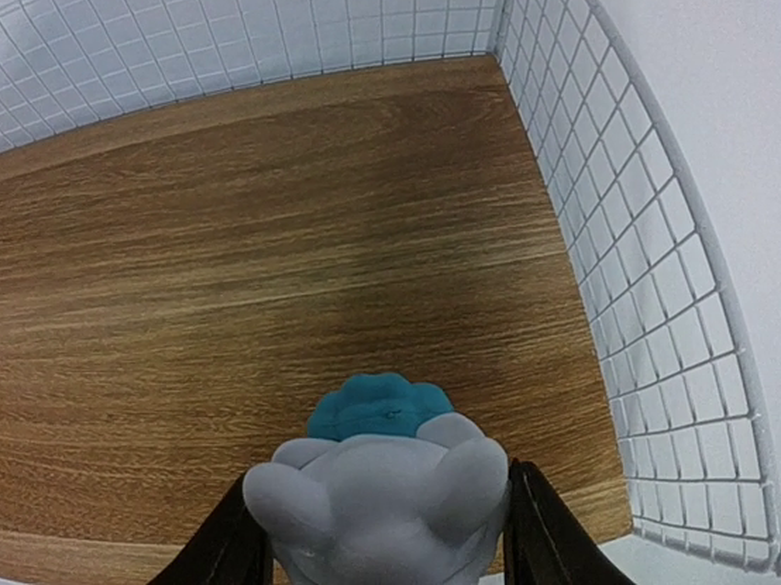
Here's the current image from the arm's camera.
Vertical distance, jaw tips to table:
4.0 centimeters.
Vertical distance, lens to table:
14.6 centimeters.
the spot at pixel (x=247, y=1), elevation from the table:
4.0 centimeters.
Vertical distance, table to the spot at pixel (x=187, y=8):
4.3 centimeters.
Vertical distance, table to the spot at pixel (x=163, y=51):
2.6 centimeters.
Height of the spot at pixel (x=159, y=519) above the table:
0.0 centimeters.
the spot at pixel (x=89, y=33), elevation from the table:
4.5 centimeters.
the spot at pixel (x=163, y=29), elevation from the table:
3.6 centimeters.
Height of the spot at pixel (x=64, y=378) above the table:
0.0 centimeters.
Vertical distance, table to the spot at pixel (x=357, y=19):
2.2 centimeters.
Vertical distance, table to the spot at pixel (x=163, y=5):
4.7 centimeters.
